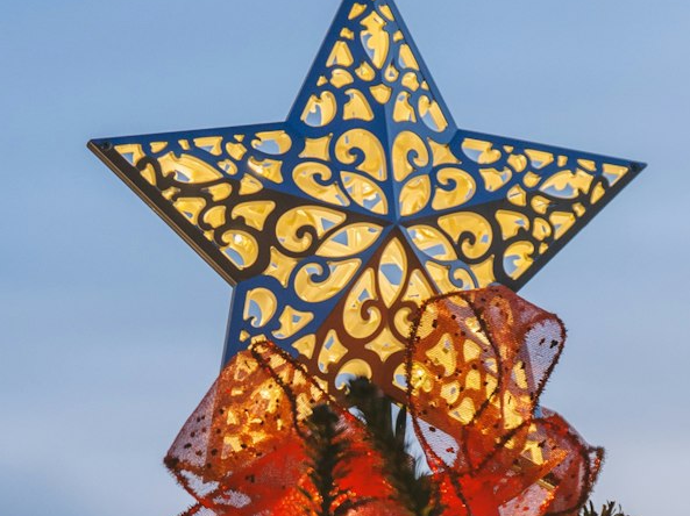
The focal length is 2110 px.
Query: What's the depth of the star topper at (362,201) in this frame? Answer in a sentence.
Result: The camera is separated from the star topper at (362,201) by 36.1 inches.
